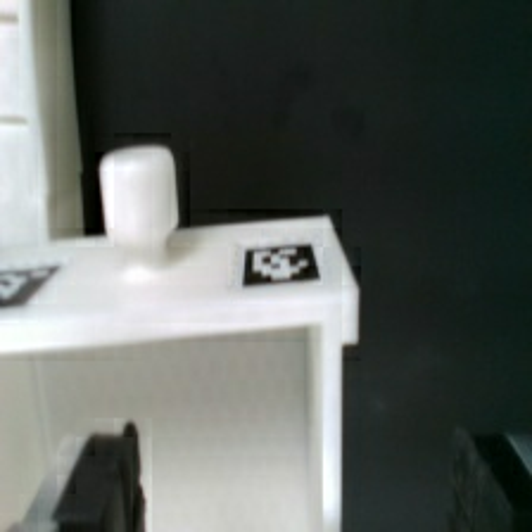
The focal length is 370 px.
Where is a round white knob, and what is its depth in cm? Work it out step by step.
Location: (138, 195)
Endpoints: (102, 208), (175, 204)
Apparent size = √((175 - 102)² + (208 - 204)²) = 73 px
Actual size ≈ 1.9 cm
Depth = focal length · actual size / apparent size = 370 · 1.9 / 73 = 9.6 cm
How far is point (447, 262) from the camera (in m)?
0.178
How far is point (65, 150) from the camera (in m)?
0.157
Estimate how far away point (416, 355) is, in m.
0.186
